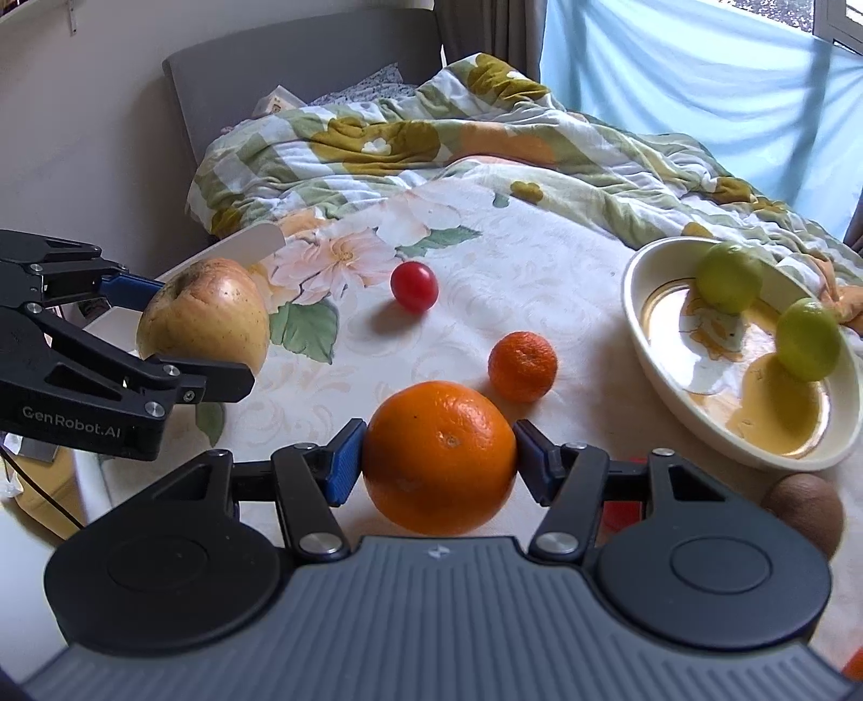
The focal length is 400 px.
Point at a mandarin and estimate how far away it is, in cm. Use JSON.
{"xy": [438, 448], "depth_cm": 10.7}
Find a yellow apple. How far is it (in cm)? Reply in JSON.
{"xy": [211, 313], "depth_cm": 14.2}
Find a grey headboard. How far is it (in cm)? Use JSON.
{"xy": [217, 78], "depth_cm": 83.1}
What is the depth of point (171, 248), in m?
1.06
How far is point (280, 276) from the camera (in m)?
0.28
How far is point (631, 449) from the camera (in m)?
0.17
